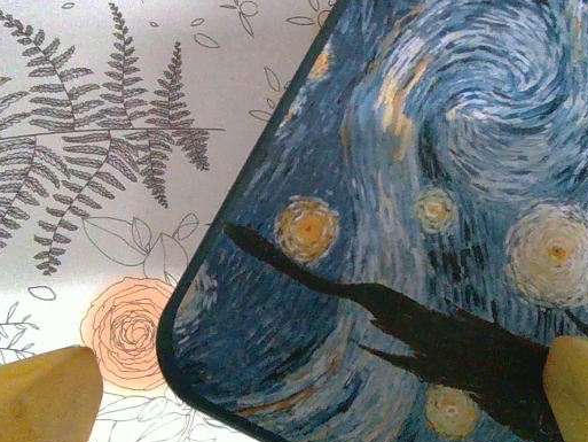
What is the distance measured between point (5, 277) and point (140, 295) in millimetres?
46

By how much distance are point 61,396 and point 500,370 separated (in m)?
0.086

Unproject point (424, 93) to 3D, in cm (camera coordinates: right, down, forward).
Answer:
(2.8, -2.7, 9.3)

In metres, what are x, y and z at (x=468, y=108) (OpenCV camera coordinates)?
(0.038, -0.024, 0.094)

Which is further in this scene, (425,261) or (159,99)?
(159,99)

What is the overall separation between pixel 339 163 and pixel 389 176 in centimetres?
1.1

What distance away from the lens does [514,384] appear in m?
0.092

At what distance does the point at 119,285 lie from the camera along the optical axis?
0.159 metres

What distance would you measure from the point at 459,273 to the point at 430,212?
0.046 feet

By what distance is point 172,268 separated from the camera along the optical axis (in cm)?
16.1

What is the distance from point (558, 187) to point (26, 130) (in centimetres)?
16.8

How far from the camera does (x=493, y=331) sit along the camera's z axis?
92 mm

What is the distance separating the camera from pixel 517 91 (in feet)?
0.312

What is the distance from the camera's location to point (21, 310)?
156 mm

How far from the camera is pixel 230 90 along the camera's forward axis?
167 mm

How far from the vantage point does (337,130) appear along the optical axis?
0.091 meters

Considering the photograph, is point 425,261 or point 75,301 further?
point 75,301

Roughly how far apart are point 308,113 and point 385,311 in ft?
0.142

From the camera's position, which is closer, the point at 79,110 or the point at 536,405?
the point at 536,405

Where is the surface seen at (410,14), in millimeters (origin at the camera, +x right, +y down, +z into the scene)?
(25, -45, 94)

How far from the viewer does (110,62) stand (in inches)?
6.46
